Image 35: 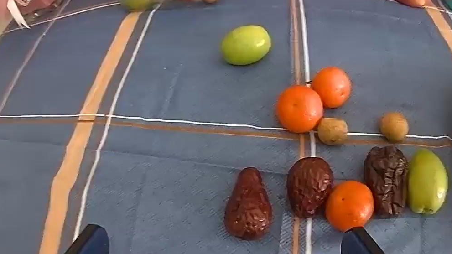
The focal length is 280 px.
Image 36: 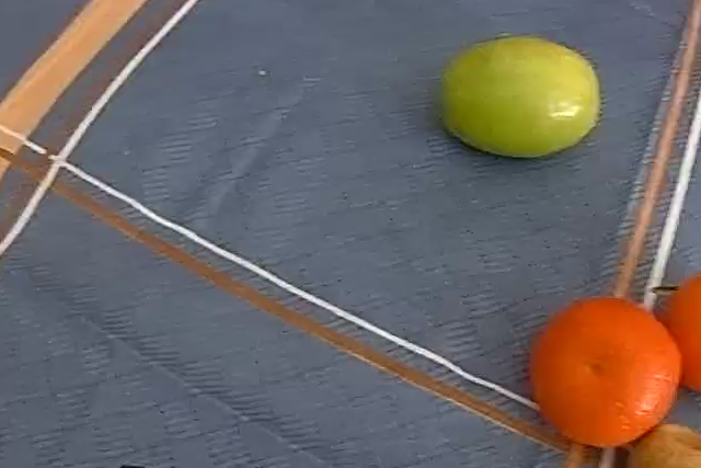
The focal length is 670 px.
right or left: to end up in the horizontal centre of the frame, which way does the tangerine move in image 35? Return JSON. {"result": "left"}
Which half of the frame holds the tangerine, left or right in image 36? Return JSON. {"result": "right"}
